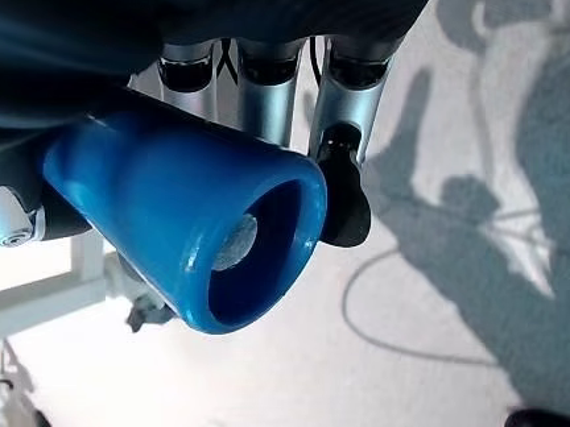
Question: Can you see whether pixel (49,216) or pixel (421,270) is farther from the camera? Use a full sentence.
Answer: When pixel (49,216) and pixel (421,270) are compared by camera distance, the farther is pixel (421,270).

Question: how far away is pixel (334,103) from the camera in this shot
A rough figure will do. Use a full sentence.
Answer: In camera coordinates, pixel (334,103) has a depth of 13 cm.

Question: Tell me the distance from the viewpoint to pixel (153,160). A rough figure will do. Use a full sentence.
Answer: In camera coordinates, pixel (153,160) has a depth of 8 cm.

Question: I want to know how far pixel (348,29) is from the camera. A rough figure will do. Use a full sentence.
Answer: By my estimate, pixel (348,29) is 9 cm from the camera.

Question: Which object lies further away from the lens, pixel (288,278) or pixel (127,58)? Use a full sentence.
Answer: Comparing pixel (127,58) and pixel (288,278), the more distant object is pixel (288,278).

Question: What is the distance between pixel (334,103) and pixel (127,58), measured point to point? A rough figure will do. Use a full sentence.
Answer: A straight line from pixel (334,103) to pixel (127,58) would be 8 cm long.

